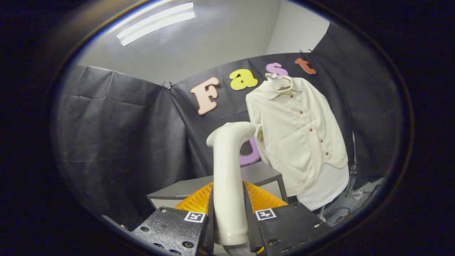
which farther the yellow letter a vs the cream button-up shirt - The yellow letter a.
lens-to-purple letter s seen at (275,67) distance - 91.0 cm.
